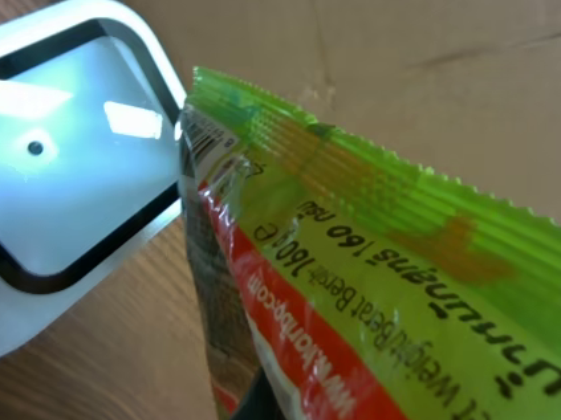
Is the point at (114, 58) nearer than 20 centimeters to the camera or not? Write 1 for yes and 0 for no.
1

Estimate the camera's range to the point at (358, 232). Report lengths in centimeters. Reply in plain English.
The point at (358, 232) is at a depth of 7.6 centimeters.

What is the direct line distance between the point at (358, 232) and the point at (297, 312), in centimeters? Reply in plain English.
The point at (358, 232) and the point at (297, 312) are 1.8 centimeters apart.

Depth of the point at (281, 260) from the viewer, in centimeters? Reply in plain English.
The point at (281, 260) sits 7.9 centimeters from the camera.

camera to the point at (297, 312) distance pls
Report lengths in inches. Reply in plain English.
In this image, the depth of the point at (297, 312) is roughly 2.8 inches.

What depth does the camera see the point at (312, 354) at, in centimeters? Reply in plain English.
From the viewpoint of this photo, the point at (312, 354) is 6.5 centimeters away.

